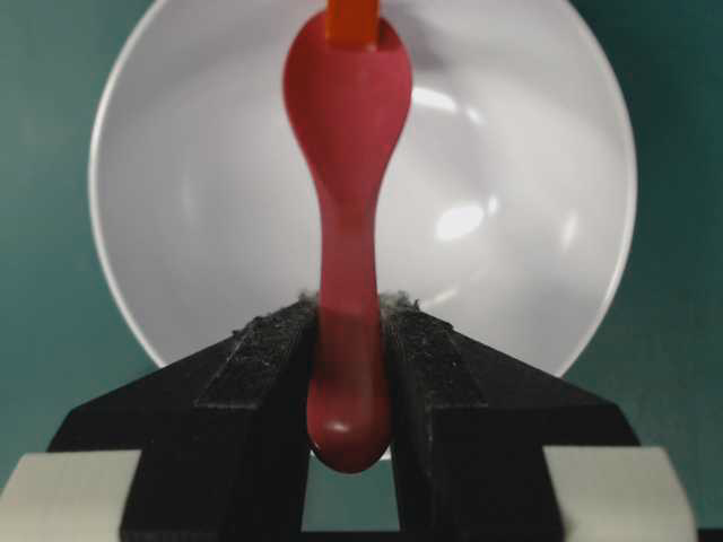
**How much further from the lens than the spot at pixel (88, 479) is the spot at pixel (64, 32) in centimeters? Number only.**
20.3

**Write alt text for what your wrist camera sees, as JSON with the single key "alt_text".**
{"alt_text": "A robot gripper with black fingers holds a red spoon above a white bowl on a green surface."}

**Along the viewing direction, how far away is the spot at pixel (623, 18) in centimeters? Number only.**
25.5

**Ranking the spoon at pixel (345, 169) and the spot at pixel (116, 365) by distance from the camera, which comes out farther?**
spot at pixel (116, 365)

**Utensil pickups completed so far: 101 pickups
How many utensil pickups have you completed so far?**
101 pickups

**What distance is the bowl at pixel (532, 225) from the camera at in centimeters? Number only.**
24.0

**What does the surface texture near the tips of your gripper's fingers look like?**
It looks rough and worn, with frayed, fuzzy greyish bits at the tips.

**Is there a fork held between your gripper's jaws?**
No, there isn't a fork in my gripper.

